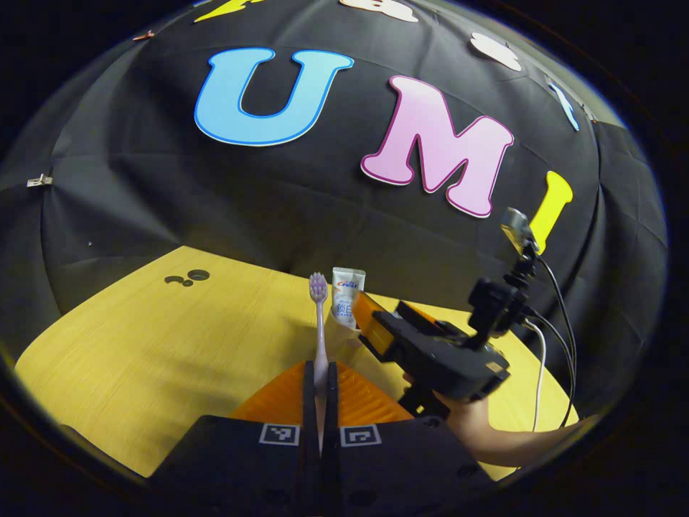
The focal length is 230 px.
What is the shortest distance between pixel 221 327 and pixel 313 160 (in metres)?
0.400

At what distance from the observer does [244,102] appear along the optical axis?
33.3 cm

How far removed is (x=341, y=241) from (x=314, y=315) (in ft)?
0.670

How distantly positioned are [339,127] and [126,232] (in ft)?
1.952

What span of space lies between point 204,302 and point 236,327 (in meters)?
0.097

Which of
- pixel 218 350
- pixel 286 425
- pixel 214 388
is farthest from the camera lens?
pixel 218 350

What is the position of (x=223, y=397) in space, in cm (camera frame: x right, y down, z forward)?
(-14.6, 19.7, 20.7)

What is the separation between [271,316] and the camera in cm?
41.3

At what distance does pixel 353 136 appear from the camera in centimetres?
40.4

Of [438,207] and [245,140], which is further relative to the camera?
[438,207]

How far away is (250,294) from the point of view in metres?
0.459

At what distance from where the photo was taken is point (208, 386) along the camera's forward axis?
21.2 cm

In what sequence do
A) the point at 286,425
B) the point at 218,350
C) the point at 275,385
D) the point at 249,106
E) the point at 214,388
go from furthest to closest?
the point at 249,106, the point at 218,350, the point at 214,388, the point at 275,385, the point at 286,425

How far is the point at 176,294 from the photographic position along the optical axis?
35.7 cm

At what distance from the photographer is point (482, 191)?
47.3 cm

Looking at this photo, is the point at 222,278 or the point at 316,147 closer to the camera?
the point at 316,147

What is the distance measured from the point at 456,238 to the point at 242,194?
528mm

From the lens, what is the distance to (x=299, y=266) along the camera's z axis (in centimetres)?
58.0

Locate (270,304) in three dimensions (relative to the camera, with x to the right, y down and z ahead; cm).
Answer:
(-15.2, 10.8, 45.1)

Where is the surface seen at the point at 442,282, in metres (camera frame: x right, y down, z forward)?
(0.284, 0.076, 0.618)

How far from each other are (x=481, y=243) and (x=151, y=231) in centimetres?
89.2

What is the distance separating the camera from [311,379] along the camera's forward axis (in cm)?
10.7
